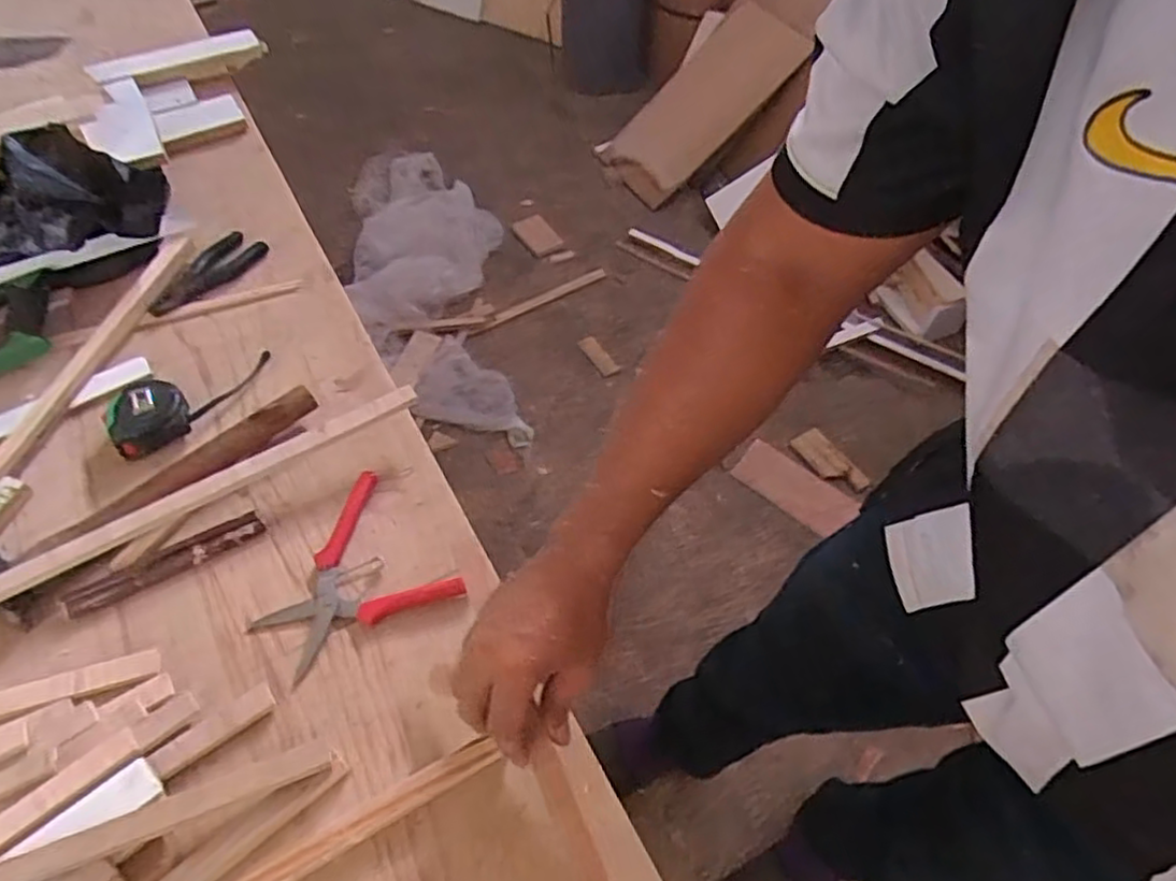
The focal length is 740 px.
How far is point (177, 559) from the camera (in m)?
0.630
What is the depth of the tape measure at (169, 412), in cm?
73.7
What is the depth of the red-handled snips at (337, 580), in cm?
63.0
